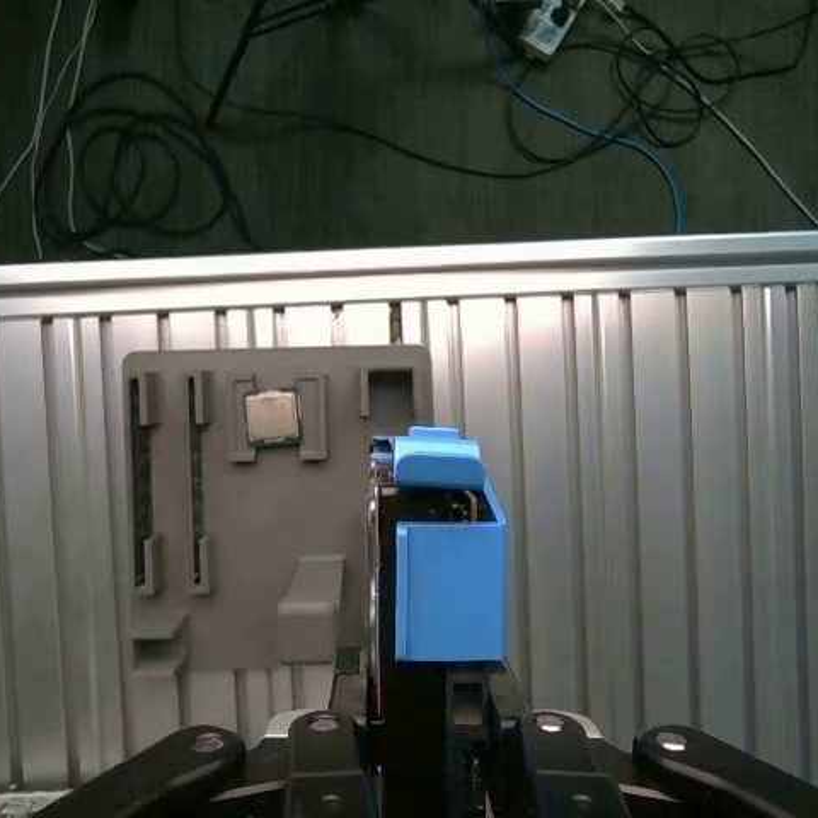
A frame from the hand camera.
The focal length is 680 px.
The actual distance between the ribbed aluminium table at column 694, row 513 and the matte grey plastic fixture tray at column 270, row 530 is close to 12 in.
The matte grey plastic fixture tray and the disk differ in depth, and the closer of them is the disk.
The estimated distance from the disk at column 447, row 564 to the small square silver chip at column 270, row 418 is 13 in.
